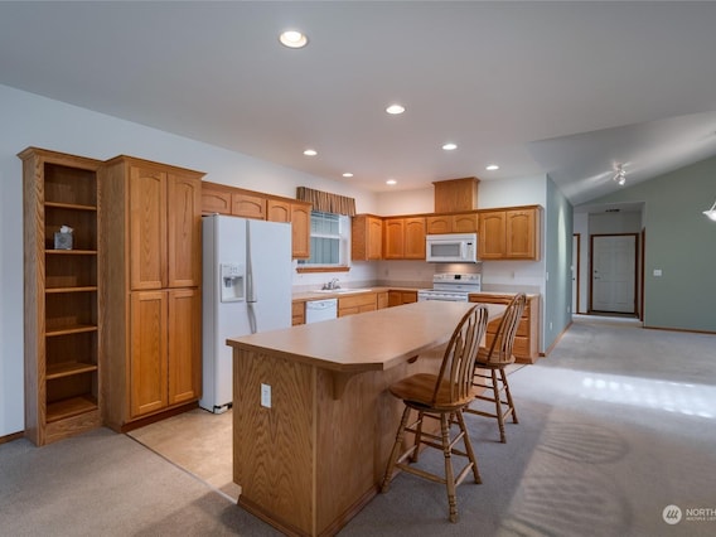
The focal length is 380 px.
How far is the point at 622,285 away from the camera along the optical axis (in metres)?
9.63

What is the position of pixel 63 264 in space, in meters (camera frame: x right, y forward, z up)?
(-2.32, 2.94, 0.03)

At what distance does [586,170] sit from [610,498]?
4702mm

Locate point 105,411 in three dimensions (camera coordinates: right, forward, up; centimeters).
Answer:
(-200, 294, -113)

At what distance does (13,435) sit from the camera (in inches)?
106

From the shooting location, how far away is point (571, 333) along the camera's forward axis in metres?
7.10

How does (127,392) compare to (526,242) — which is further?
(526,242)

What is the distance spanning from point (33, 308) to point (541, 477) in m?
3.52

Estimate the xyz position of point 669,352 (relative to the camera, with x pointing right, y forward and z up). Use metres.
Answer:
(4.60, 5.62, -1.24)

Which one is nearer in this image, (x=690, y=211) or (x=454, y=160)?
(x=454, y=160)

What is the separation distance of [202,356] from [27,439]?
1280 millimetres

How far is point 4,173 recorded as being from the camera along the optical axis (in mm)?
2633

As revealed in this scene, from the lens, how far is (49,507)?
1955 mm

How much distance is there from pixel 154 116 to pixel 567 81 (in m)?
3.24

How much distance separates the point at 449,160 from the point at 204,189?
2834 mm

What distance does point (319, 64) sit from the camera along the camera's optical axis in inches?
93.2

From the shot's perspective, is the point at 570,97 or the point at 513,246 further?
the point at 513,246

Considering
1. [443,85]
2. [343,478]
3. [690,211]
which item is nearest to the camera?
[343,478]

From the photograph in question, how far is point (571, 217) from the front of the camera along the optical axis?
8.21 meters

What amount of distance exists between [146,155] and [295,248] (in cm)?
188

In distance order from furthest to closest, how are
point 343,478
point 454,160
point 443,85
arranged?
point 454,160 > point 443,85 > point 343,478

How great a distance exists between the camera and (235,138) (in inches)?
148

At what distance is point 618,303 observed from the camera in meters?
9.71
